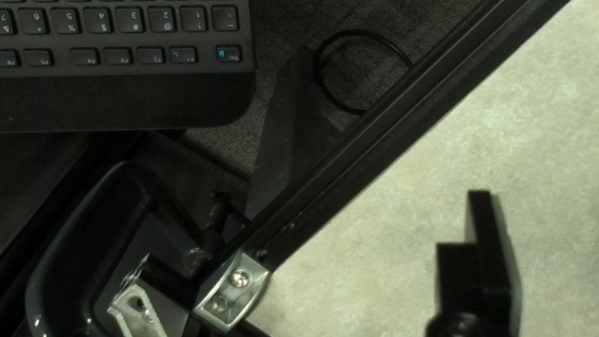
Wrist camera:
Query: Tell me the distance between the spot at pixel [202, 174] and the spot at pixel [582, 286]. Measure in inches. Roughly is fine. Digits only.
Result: 34
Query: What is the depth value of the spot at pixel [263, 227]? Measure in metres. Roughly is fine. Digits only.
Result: 0.31
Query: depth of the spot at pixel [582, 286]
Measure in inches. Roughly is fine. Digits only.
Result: 12
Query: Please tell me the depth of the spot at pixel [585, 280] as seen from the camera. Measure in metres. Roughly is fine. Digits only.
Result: 0.31
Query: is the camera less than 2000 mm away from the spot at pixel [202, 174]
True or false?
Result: true
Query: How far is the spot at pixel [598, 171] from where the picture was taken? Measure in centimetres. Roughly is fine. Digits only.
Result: 28
